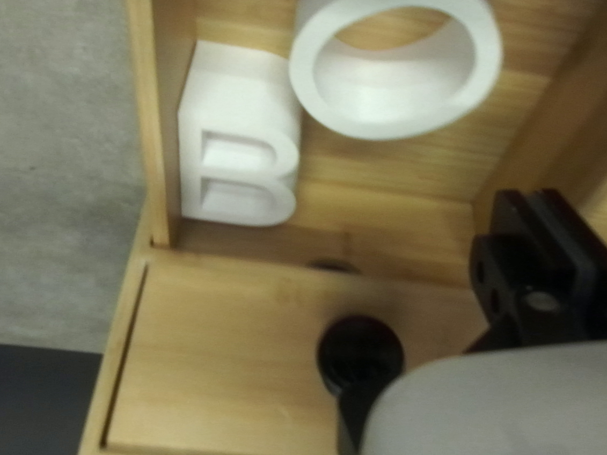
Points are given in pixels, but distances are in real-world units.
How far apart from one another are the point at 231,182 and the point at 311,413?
9.7 cm

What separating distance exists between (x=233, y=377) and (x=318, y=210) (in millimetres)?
100

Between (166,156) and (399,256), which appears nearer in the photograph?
(166,156)

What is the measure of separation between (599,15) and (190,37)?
14.5 centimetres

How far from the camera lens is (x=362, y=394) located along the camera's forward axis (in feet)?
0.35

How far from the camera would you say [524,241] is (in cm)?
13.6

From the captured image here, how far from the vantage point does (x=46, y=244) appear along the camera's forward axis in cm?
40.1

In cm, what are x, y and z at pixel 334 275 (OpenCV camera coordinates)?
(1.3, 2.0, 23.6)

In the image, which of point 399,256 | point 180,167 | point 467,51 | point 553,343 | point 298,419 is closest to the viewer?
point 553,343

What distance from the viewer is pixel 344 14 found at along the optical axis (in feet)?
0.55

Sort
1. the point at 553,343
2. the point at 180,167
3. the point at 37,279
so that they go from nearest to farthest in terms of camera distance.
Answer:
1. the point at 553,343
2. the point at 180,167
3. the point at 37,279

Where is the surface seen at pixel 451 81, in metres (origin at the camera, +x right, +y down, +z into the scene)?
(0.049, -0.048, 0.191)

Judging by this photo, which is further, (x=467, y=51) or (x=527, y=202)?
(x=467, y=51)

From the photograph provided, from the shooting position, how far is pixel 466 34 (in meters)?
0.18

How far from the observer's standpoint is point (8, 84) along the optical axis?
272 millimetres

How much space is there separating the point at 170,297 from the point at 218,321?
20 millimetres

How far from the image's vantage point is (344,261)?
264 mm

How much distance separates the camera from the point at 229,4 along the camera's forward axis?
0.695 feet

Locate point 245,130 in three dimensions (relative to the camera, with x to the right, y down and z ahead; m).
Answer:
(-0.021, -0.035, 0.207)

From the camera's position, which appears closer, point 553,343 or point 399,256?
point 553,343

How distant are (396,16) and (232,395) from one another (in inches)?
5.86

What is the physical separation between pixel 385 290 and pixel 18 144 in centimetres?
20.9

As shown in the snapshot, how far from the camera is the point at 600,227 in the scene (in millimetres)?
273
